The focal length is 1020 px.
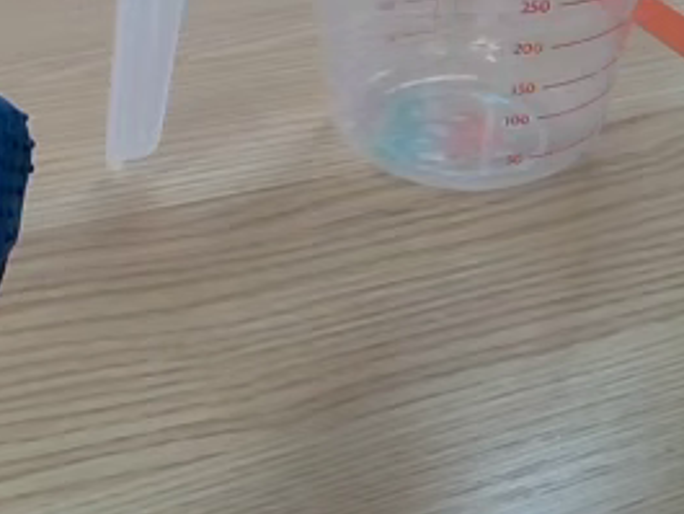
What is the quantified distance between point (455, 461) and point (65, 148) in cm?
14.7

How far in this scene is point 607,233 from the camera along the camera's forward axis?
258 millimetres

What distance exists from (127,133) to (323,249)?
0.061 meters

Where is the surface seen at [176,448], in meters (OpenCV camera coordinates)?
(-0.032, 0.037, 0.201)

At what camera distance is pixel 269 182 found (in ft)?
0.895

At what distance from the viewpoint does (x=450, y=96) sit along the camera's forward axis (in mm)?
249

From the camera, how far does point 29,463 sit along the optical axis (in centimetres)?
19.7

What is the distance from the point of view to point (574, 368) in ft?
0.725

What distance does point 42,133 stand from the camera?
28.9cm

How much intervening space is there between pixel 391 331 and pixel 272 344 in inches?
1.04

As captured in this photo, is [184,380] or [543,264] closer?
[184,380]

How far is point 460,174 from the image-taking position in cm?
26.8

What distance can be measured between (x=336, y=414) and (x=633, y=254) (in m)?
0.090

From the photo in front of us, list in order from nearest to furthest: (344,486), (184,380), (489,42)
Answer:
(344,486), (184,380), (489,42)

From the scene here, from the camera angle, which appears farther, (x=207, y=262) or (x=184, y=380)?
(x=207, y=262)

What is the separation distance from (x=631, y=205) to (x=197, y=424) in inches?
5.12

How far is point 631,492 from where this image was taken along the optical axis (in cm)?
19.6

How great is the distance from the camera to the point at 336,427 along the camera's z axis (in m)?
0.206

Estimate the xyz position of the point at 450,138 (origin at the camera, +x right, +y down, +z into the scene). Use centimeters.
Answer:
(2.8, -3.1, 25.9)

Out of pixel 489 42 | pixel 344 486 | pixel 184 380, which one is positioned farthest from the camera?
pixel 489 42

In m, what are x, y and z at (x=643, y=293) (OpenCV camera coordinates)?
(0.070, 0.008, 0.240)

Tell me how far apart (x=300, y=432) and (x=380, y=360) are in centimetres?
2.6
